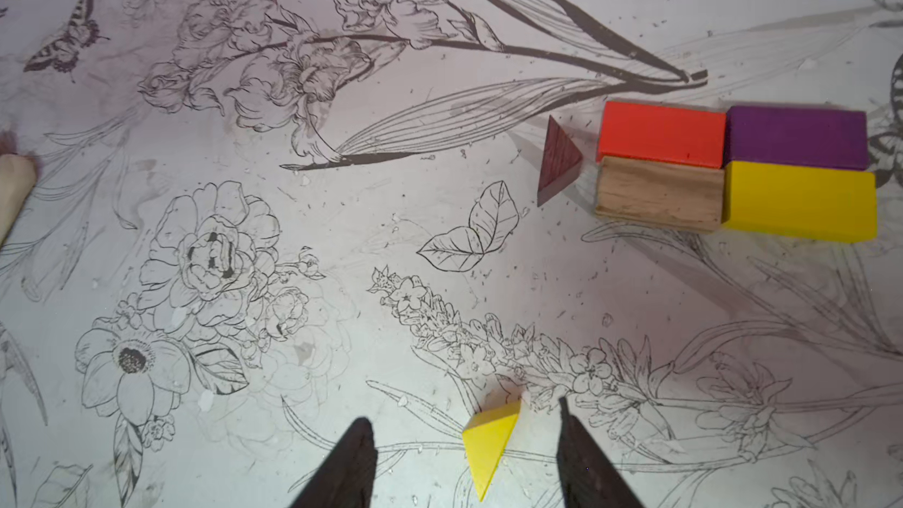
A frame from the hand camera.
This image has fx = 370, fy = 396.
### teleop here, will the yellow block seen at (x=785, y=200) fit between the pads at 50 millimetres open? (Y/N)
Y

